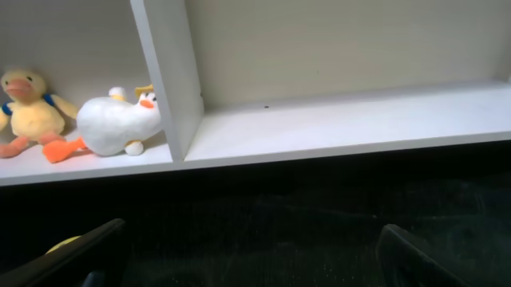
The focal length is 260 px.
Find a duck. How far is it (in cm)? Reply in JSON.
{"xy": [116, 123], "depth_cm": 31.7}
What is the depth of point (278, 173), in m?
0.395
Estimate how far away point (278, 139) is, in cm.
33.8
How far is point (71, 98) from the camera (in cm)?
44.6
